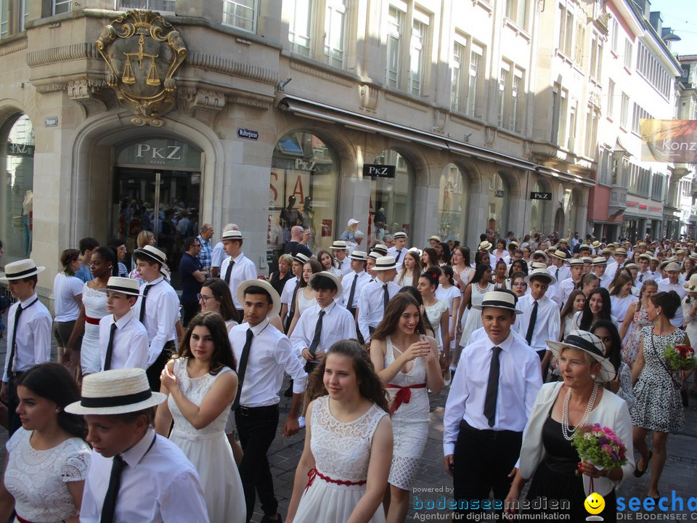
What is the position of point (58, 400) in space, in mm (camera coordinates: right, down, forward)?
(-1395, 669, 3079)

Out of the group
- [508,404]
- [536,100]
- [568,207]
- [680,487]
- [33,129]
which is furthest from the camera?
[568,207]

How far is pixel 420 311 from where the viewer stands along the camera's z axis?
5.03 metres

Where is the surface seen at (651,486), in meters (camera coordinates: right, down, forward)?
(2.71, 2.01, 5.62)

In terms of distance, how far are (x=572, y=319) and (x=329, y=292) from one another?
320 cm

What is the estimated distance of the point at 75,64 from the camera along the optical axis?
12648mm

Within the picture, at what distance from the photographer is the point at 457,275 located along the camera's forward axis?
1070 cm

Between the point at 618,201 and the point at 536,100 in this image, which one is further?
the point at 618,201

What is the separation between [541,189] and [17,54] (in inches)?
979

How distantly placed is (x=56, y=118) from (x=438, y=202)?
12.4 metres

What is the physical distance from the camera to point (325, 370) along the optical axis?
349cm

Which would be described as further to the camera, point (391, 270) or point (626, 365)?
point (391, 270)

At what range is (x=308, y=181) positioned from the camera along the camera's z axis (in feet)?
54.2

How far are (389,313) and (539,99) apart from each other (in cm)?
2732

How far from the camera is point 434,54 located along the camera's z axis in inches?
792

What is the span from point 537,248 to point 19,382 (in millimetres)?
19386

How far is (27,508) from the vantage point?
2991 mm

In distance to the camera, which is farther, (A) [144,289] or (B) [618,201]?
(B) [618,201]

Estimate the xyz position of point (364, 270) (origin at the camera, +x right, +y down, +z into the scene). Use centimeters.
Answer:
(26, 14, 988)

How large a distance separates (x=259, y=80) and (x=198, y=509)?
1186 cm

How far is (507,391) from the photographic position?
442 centimetres

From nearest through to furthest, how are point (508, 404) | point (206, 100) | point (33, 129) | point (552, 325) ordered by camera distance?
point (508, 404)
point (552, 325)
point (206, 100)
point (33, 129)

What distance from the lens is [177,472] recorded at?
267cm
